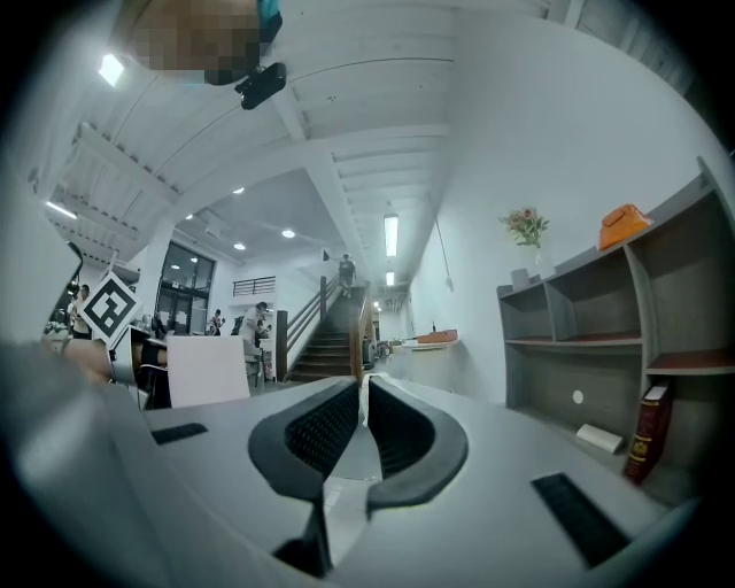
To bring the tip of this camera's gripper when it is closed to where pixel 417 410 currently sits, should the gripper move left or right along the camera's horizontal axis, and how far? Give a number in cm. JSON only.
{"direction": "right", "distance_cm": 2.9}

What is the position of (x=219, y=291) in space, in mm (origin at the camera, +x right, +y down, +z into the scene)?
(-4009, -35, 3916)

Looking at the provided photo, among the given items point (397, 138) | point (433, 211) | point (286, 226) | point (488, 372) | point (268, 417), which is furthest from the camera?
point (286, 226)

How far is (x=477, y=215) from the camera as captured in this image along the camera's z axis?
1.08m

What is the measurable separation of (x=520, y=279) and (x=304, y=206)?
276.3cm

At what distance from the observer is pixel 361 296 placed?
461.2 centimetres

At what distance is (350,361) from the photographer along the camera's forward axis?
2.78m

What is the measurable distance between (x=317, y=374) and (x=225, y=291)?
3472 millimetres

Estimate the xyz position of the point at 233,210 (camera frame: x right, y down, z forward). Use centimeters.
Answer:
(-222.7, -137.2, 233.1)

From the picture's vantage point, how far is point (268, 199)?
2208mm

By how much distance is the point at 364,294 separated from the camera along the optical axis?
467.8cm

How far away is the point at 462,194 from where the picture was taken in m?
1.25

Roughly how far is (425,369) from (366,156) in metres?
2.14

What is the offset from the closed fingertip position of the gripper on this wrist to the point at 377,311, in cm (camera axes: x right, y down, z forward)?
(30.4, 48.8, 468.2)

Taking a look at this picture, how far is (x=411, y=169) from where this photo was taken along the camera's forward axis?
1756mm

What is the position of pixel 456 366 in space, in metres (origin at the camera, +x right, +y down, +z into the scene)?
(0.982, 0.815, 1.686)

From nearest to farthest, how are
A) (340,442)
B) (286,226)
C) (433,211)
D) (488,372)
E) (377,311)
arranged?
1. (340,442)
2. (488,372)
3. (433,211)
4. (286,226)
5. (377,311)

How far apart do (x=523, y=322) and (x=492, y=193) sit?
2.545ft

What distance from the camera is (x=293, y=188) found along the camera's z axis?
2.08 m

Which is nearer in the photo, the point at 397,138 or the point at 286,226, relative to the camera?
the point at 397,138

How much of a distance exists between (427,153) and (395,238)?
1.31 metres

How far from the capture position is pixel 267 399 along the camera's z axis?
6.9cm

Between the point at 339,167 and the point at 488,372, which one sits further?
the point at 339,167

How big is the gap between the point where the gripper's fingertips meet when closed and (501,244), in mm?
1154

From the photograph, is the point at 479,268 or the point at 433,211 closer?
the point at 479,268

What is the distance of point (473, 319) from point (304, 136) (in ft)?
7.00

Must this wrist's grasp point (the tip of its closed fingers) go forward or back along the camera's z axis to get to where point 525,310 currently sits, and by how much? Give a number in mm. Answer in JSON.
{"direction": "forward", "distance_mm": 565}
